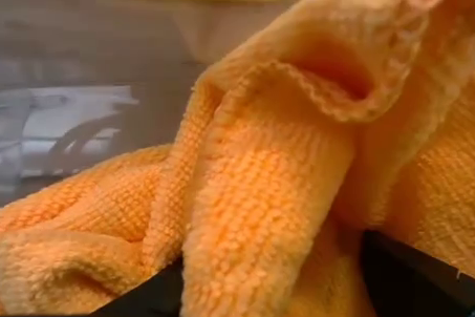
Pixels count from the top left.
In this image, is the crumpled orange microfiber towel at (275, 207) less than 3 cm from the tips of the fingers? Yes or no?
No.
